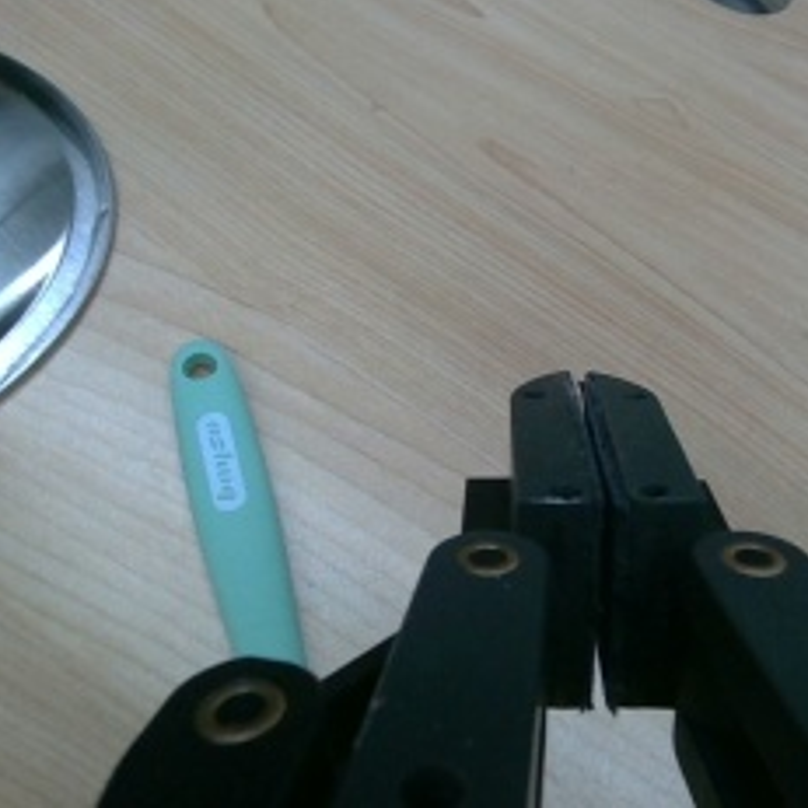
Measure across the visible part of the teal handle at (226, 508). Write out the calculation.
Real size ≈ 1.7 cm
Edge pixels: (197, 516), (275, 497)
Size in the image = √((275 − 197)² + (516 − 497)²) = 80 px
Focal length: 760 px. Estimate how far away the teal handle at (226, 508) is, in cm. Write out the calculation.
Distance = focal length × real size ÷ size in the image = 760 × 1.7 ÷ 80 = 16.1 cm
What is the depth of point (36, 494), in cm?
16.8
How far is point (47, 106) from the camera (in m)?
0.214
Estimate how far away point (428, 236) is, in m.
0.223
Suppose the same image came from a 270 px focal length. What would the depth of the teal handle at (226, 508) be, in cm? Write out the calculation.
Distance = focal length × real size ÷ size in the image = 270 × 1.7 ÷ 80 = 5.7 cm
